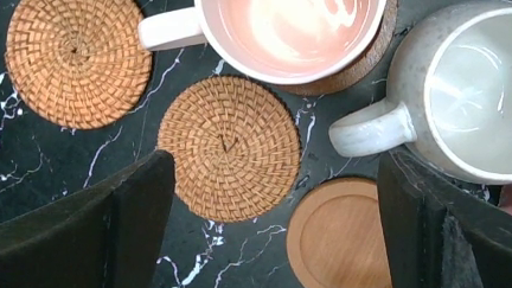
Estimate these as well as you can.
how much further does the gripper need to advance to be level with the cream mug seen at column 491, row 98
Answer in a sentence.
The fingertips would draw level with the cream mug seen at column 491, row 98 after a forward move of 100 millimeters.
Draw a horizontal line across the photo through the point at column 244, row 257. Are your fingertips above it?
Yes.
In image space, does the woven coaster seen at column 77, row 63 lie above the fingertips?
Yes.
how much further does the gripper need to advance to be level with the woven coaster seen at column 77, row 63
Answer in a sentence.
The fingertips would draw level with the woven coaster seen at column 77, row 63 after a forward move of 147 millimeters.
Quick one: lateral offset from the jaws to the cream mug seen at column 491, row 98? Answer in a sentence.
The horizontal offset in the image from the tool tip to the cream mug seen at column 491, row 98 is 126 millimeters right.
